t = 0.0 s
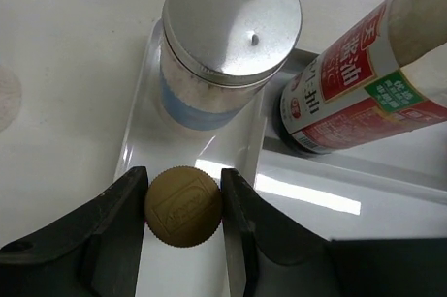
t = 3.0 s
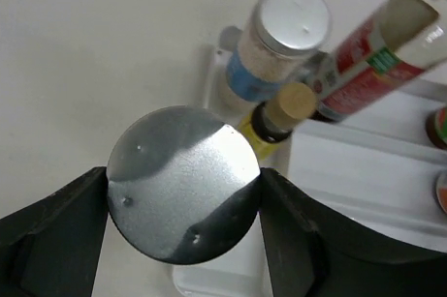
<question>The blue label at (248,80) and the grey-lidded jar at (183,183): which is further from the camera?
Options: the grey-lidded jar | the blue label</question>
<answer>the blue label</answer>
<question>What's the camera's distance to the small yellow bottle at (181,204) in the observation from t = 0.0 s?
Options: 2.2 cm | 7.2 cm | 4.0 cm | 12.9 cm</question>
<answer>12.9 cm</answer>
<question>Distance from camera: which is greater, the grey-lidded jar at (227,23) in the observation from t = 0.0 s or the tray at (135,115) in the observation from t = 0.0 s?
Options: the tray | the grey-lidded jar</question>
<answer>the tray</answer>
